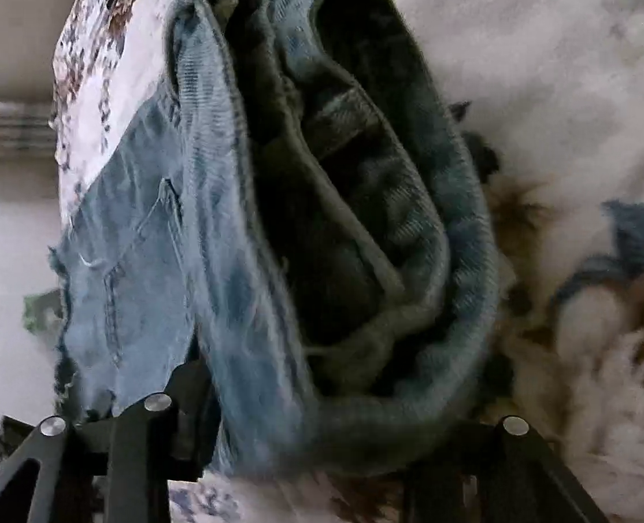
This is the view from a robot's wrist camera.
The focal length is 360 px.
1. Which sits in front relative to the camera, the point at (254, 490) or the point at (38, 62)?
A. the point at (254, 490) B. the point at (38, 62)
A
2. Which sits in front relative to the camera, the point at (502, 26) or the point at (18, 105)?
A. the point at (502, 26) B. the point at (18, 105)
A
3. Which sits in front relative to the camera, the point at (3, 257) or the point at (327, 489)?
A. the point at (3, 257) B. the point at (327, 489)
B
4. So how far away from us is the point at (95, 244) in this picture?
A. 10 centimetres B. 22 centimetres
B
